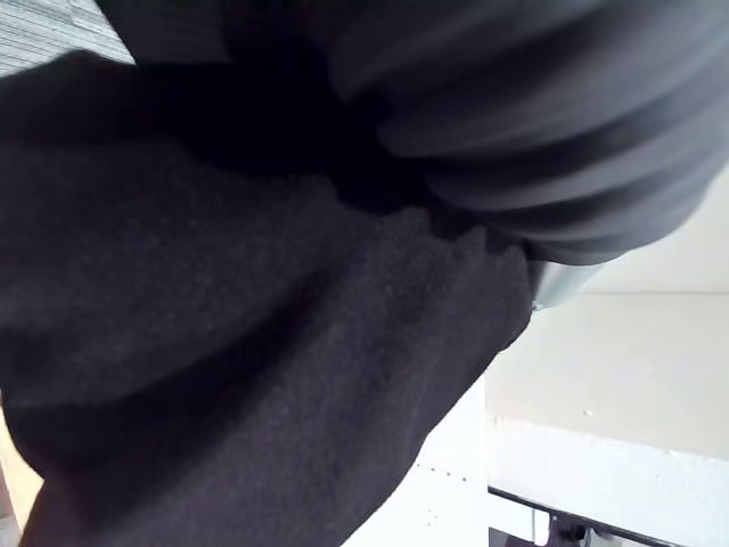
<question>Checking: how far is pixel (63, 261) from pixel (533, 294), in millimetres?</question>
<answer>104 mm</answer>
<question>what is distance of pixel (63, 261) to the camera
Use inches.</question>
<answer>2.0 in</answer>
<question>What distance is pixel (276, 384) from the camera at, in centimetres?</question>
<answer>6.1 cm</answer>
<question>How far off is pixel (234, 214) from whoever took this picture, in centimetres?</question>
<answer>6.1 cm</answer>
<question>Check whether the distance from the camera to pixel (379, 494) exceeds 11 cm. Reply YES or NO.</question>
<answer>NO</answer>
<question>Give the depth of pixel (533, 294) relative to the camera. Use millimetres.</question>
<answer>99 mm</answer>
